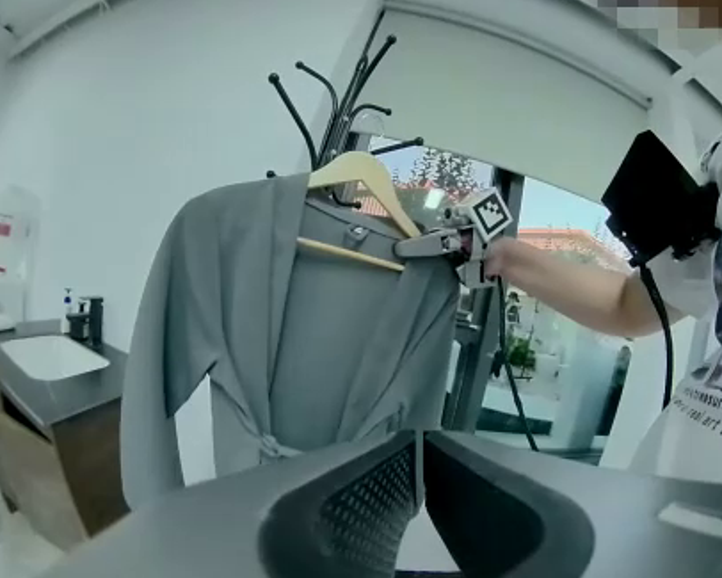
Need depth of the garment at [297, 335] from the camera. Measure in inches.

16.9in

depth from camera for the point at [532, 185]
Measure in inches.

37.8in

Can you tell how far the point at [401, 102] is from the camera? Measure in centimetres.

93.7cm

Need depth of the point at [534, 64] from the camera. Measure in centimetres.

88.0cm

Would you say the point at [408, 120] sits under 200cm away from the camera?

Yes

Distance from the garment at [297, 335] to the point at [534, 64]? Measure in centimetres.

149.0cm

